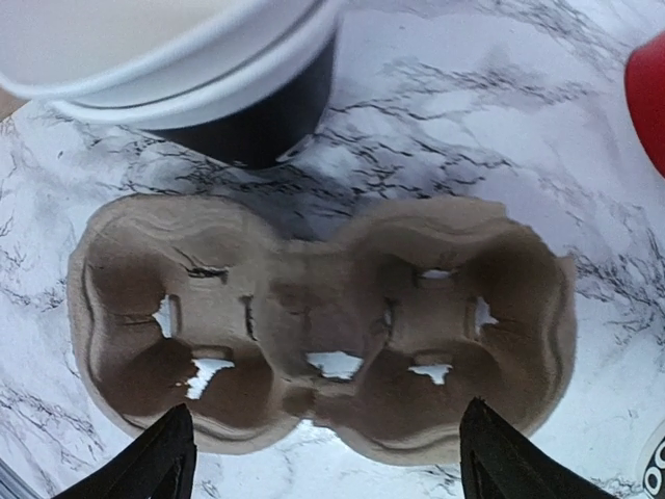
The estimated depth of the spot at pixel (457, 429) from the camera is 119 mm.
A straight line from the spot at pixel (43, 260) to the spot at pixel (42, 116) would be 99 mm long.
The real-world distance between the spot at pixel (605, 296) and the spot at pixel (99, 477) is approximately 227 mm.
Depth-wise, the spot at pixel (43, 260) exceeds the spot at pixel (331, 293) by 54 mm.
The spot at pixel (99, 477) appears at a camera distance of 54 mm.
